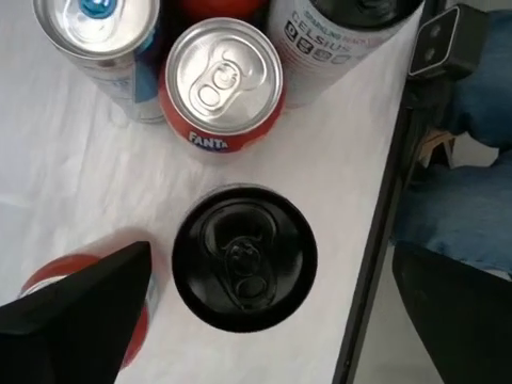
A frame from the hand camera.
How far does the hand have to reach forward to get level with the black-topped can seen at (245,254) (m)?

0.01

